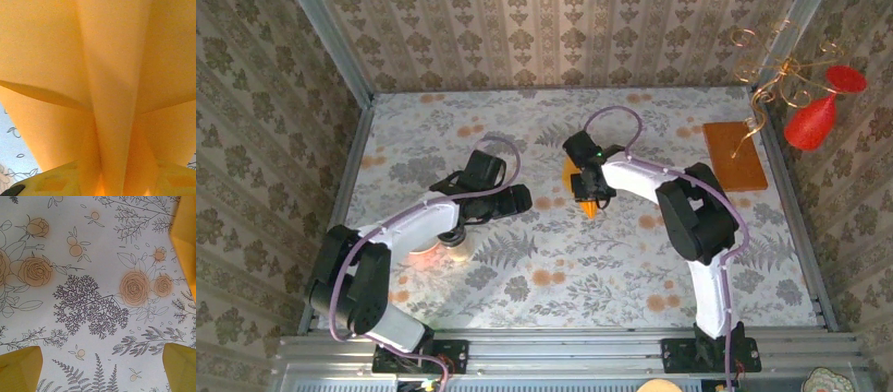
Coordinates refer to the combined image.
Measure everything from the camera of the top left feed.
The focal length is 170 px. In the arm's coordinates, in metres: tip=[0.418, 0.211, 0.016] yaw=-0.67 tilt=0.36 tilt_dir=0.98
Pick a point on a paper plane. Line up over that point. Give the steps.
Paper plane: pixel (114, 85)
Spot straight below the gripper: (117, 165)
Gap right in the picture ~ -0.001 m
Gap up in the picture ~ 0.045 m
Picture right, in the arm's axes = (cos(yaw), sin(yaw)) = (cos(-0.67), sin(-0.67)) = (0.784, -0.621)
Picture up, in the arm's axes = (-sin(yaw), cos(yaw)) = (0.621, 0.784)
Move = gap right * picture right + gap up * picture up = -0.001 * (0.784, -0.621) + 0.045 * (0.621, 0.784) = (0.027, 0.036) m
New position = tip + move = (0.418, 0.211) + (0.027, 0.036) = (0.445, 0.247) m
Length of the move = sqrt(0.027**2 + 0.036**2) = 0.045 m
Lined up to begin with (within 0.02 m)? 0.045 >= 0.02, so no
